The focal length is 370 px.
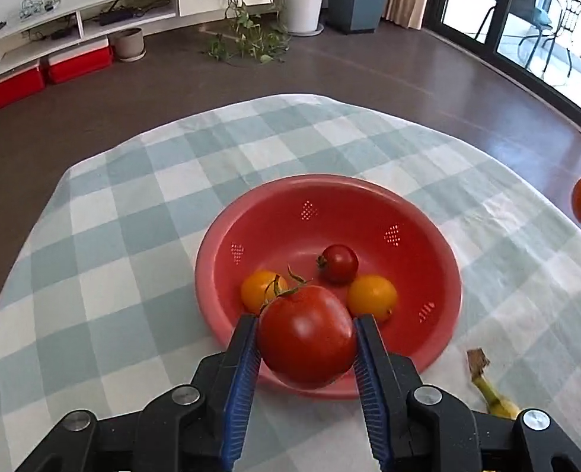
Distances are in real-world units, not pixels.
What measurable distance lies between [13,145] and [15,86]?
47.4cm

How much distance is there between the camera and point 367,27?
6.625 feet

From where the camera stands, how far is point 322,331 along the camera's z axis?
0.346 feet

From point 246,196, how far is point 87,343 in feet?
0.61

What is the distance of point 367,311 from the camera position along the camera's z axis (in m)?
0.27

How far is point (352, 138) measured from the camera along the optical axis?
463 millimetres

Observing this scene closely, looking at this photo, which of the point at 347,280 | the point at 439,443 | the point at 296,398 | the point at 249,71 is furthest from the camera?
the point at 249,71

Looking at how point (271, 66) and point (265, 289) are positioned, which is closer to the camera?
point (265, 289)

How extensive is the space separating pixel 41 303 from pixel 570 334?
518mm

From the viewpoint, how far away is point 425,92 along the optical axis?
1581 mm

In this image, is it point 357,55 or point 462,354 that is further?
point 357,55

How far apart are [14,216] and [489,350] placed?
1.31 metres

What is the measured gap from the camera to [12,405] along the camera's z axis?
214mm

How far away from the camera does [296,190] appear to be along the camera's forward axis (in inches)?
12.58

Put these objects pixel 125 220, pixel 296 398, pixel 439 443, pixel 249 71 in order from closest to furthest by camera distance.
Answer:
pixel 439 443 < pixel 296 398 < pixel 125 220 < pixel 249 71

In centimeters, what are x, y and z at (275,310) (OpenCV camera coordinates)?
(-0.5, 2.3, 11.2)

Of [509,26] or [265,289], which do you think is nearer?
[265,289]

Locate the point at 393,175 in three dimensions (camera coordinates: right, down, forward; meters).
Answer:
(0.122, -0.072, 0.419)

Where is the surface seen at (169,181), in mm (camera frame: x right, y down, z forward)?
(-136, -60, 393)

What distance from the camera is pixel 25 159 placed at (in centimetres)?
114.7

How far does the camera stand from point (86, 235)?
13.16 inches

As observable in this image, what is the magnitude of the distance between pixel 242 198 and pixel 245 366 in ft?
0.72

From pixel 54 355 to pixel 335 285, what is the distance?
25.3 cm
